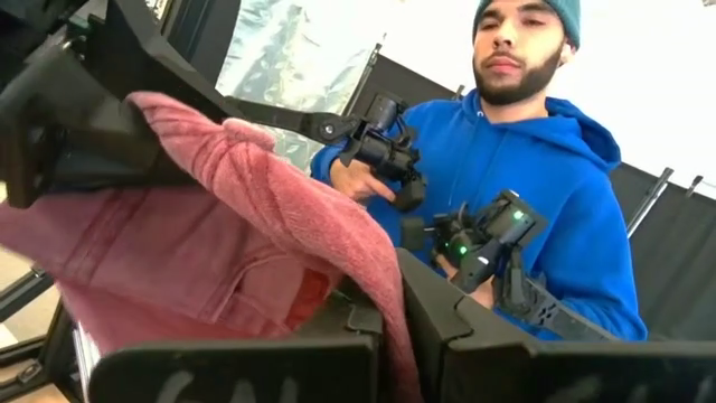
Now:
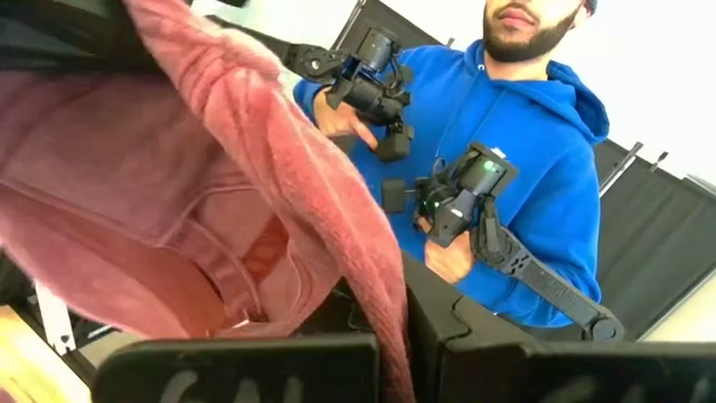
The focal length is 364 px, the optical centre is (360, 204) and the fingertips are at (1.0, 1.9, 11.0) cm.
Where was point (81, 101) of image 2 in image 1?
[140, 210]
